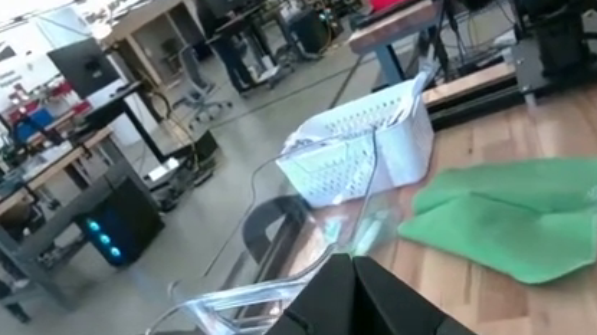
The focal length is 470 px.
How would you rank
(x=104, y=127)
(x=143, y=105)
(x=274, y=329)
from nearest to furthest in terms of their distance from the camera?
(x=274, y=329) → (x=104, y=127) → (x=143, y=105)

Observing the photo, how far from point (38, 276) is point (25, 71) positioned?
2.520m

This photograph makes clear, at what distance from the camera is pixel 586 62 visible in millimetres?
581

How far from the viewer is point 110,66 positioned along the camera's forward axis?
4.062 meters

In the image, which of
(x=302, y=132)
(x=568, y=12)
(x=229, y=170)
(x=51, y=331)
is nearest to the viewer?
(x=568, y=12)

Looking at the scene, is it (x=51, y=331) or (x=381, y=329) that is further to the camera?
(x=51, y=331)

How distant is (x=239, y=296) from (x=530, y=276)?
0.739 ft

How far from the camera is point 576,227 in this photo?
37.6 cm

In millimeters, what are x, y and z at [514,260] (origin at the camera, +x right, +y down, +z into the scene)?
(175, 76, 368)

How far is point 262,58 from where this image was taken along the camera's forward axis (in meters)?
5.950

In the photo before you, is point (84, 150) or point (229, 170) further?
point (229, 170)

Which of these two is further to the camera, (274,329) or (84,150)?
(84,150)

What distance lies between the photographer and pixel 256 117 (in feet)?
16.969

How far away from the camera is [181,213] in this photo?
372.7cm

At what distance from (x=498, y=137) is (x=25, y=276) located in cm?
353.8

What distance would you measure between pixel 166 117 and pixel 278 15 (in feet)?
6.635

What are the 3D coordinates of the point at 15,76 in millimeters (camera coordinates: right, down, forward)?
(-2740, -870, 4624)

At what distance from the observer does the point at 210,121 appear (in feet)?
18.917

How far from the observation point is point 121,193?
11.074 feet

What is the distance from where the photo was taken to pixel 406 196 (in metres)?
0.564

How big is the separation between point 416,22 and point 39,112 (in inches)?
142.61

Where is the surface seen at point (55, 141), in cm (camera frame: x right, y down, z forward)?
(-193.0, -20.0, 376.0)

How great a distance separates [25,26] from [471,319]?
5365 millimetres
